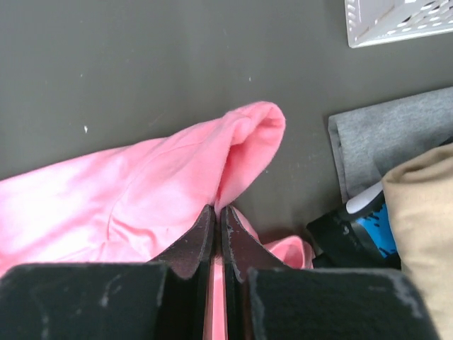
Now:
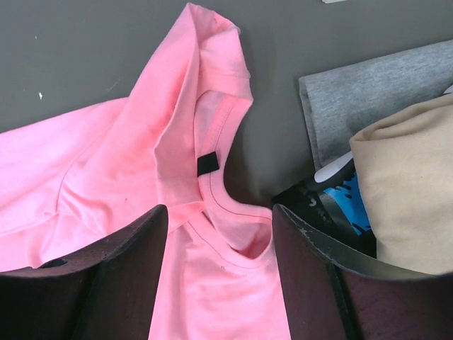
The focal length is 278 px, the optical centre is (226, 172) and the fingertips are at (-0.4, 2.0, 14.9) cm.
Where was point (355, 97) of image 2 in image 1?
[381, 136]
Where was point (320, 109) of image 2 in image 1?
[350, 146]
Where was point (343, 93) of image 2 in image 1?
[371, 133]
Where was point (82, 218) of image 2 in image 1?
[130, 243]
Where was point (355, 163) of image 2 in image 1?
[386, 200]
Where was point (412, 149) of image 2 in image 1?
[437, 191]
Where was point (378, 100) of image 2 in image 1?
[400, 139]
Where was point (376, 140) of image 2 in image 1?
[406, 184]
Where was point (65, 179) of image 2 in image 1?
[113, 212]
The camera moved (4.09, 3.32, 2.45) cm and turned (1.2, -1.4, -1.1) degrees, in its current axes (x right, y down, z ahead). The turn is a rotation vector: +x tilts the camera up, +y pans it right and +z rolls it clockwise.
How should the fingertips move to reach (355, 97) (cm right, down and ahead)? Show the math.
In image 1: (381, 136)
Lens distortion: small
With the camera's turn undone = (381, 136) rotated by (-1.2, 1.4, 1.1) degrees = (390, 145)
Shift in y = 145 - 97 = 48 px
Pixels from centre = 145 - 172 = -27 px
Depth = (focal length * move down - pixels from centre * move ahead) / shift = (278 * 3.32 - (-27) * 2.45) / 48 = (922.96 - (-66.15)) / 48 = 989.11 / 48 = 20.6 cm
Right of the camera = (x - centre x) * depth / focal length = (355 - 226) * 20.6 / 278 = 9.6 cm
Down from the camera = (y - centre y) * depth / focal length = (97 - 172) * 20.6 / 278 = -5.6 cm
From the fingertips = (right, down, depth) - fingertips = (9.6, -5.6, 20.6) - (-0.4, 2.0, 14.9) = (10.0, -7.6, 5.7) cm
Between the fingers? no
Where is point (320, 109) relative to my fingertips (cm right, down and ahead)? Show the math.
In image 1: (350, 146)
Lens distortion: small
With the camera's turn undone = (350, 146) rotated by (-1.2, 1.4, 1.1) degrees = (358, 154)
Shift in y = 154 - 109 = 45 px
Pixels from centre = 154 - 172 = -18 px
Depth = (focal length * move down - pixels from centre * move ahead) / shift = (278 * 3.32 - (-18) * 2.45) / 45 = (922.96 - (-44.1)) / 45 = 967.06 / 45 = 21.5 cm
Right of the camera = (x - centre x) * depth / focal length = (320 - 226) * 21.5 / 278 = 7.3 cm
Down from the camera = (y - centre y) * depth / focal length = (109 - 172) * 21.5 / 278 = -4.9 cm
From the fingertips = (right, down, depth) - fingertips = (7.3, -4.9, 21.5) - (-0.4, 2.0, 14.9) = (7.7, -6.9, 6.6) cm
Between the fingers? no
